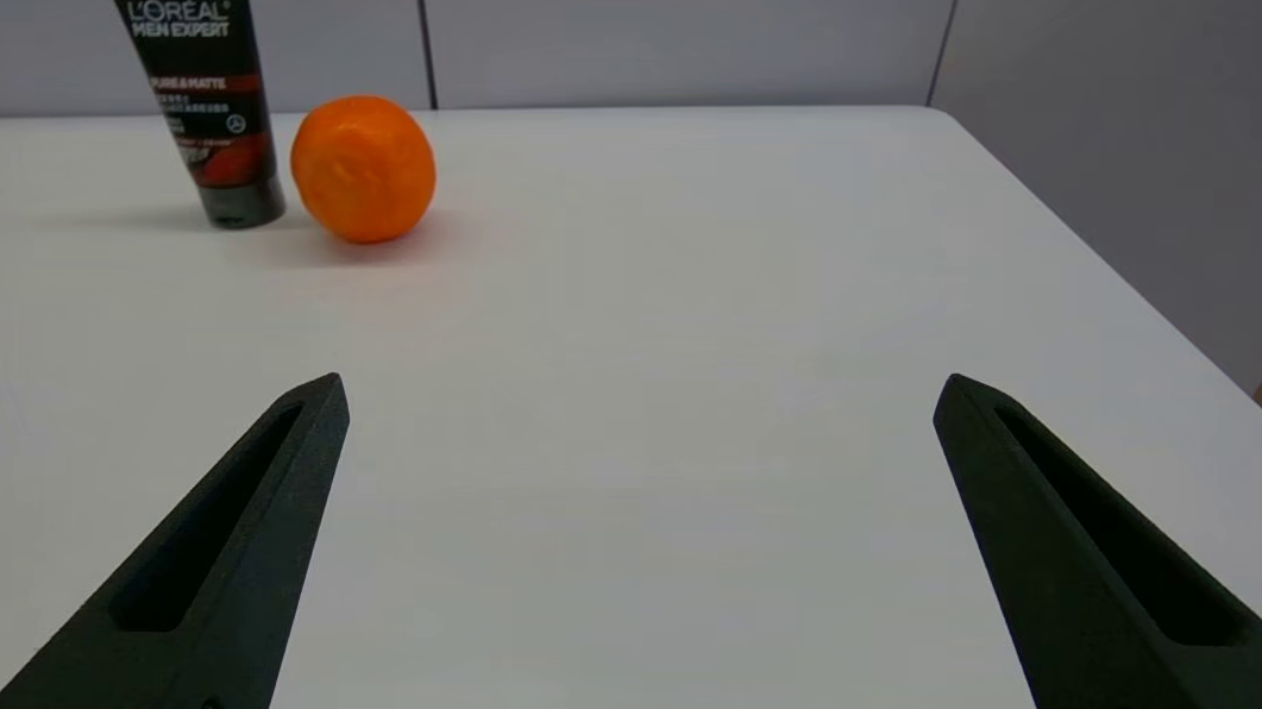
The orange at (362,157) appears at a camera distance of 15in.
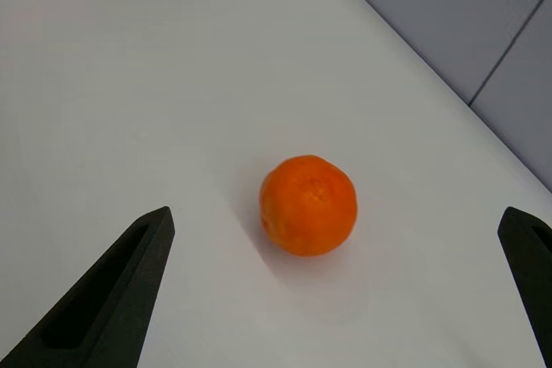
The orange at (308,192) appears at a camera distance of 12in.
